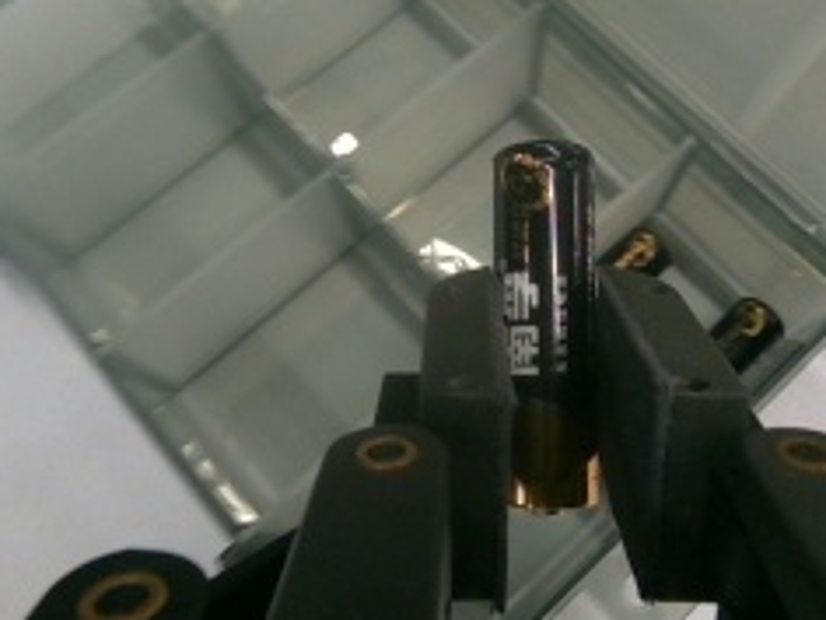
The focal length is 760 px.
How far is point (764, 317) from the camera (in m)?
0.182
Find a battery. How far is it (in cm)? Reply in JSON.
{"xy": [540, 169], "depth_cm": 10.3}
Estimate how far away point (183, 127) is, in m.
0.195
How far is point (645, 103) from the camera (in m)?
0.182
